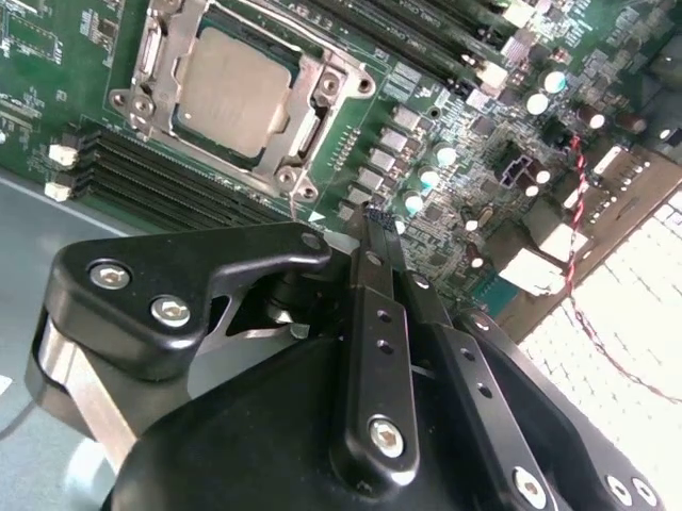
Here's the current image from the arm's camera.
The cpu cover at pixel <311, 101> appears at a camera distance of 7.0 inches.
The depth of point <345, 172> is 7.8 inches.
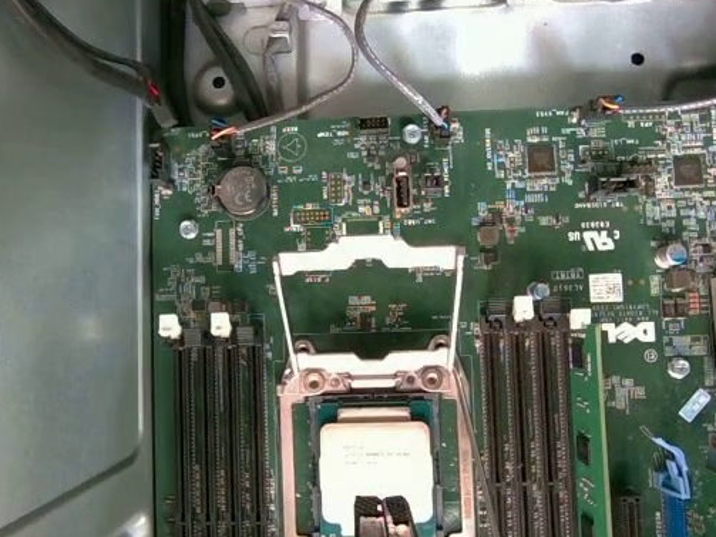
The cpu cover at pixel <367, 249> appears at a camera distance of 7.0 inches.
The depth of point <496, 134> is 9.2 inches.
